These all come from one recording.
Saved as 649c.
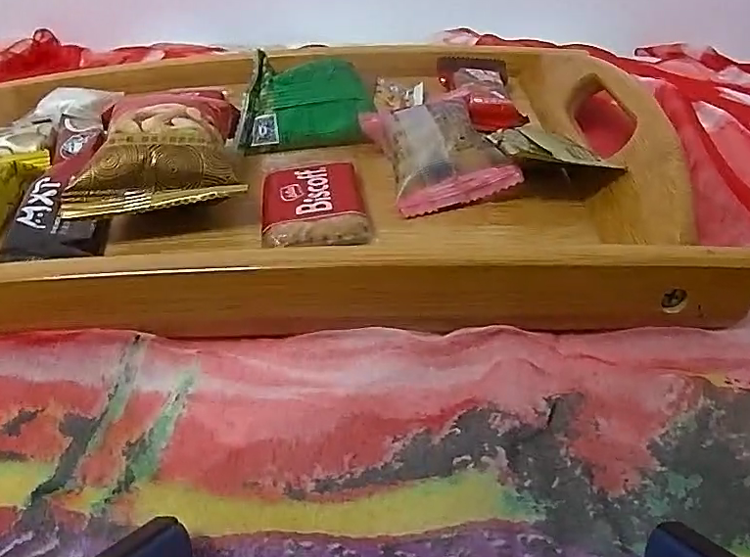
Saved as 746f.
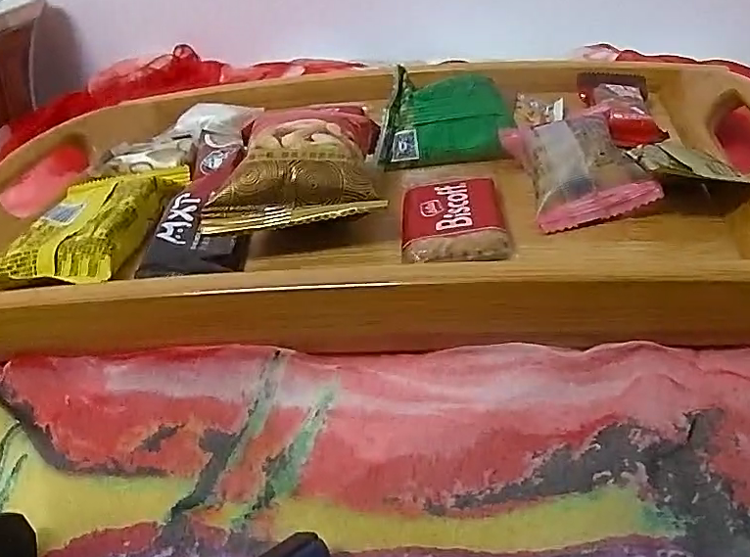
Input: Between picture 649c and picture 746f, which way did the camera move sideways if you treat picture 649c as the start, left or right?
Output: left
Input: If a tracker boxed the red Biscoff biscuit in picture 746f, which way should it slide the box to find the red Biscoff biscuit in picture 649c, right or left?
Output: left
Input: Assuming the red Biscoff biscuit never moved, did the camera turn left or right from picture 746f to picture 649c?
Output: right
